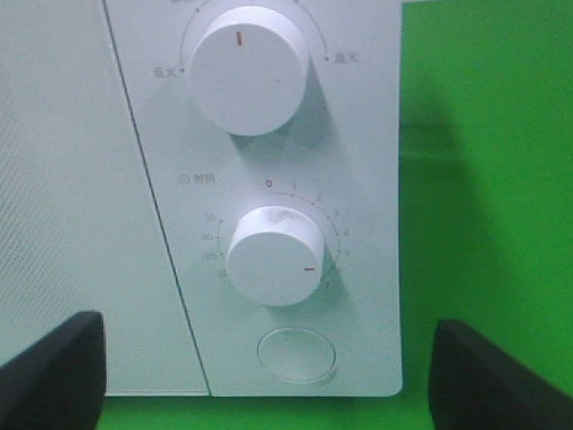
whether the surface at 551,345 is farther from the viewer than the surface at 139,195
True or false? True
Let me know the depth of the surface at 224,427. 273 mm
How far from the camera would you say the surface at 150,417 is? 282 mm
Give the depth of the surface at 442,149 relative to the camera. 482 mm
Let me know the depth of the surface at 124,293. 240 mm
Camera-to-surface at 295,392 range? 263 mm
